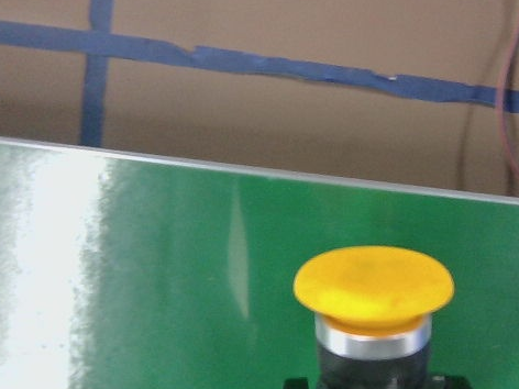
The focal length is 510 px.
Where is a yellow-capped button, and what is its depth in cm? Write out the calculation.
Position in the image: (370, 289)
Endpoints: (295, 291), (453, 291)
Span in the image = 453 − 295 = 158 px
True span ≈ 4.3 cm
Distance = focal length × true span ÷ span in the image = 510 × 4.3 ÷ 158 = 13.9 cm
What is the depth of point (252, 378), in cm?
17.6
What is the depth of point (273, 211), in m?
0.17
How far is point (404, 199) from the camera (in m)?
0.17
